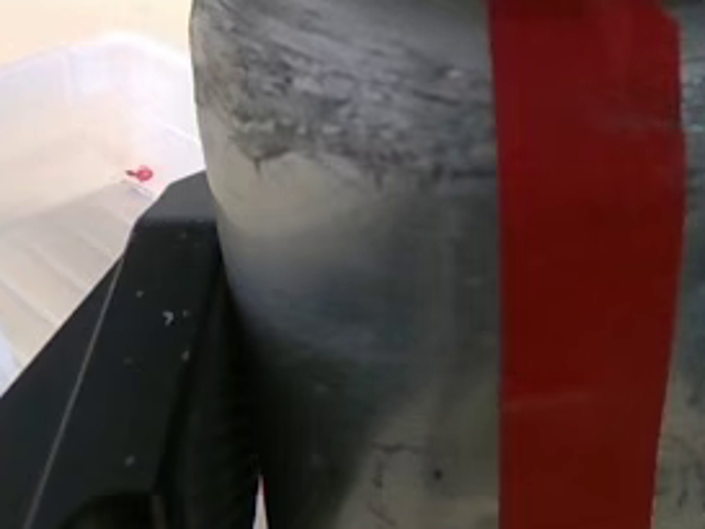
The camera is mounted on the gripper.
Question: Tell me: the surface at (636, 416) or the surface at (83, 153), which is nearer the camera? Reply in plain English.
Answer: The surface at (636, 416) is nearer.

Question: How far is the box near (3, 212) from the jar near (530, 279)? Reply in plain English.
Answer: That's roughly 27.3 centimetres.

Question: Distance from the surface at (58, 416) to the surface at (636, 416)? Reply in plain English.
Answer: Around 3.5 centimetres.

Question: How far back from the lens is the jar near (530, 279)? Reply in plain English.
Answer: I'd estimate 5.8 centimetres.

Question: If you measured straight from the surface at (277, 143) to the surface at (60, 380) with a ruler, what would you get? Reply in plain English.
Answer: Around 2.2 centimetres, point to point.

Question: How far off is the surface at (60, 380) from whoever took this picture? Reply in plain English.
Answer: Maybe 6.8 centimetres.

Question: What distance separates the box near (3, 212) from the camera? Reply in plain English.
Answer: Its depth is about 30.6 centimetres.

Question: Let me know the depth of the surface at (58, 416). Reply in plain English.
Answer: The depth is 6.5 centimetres.

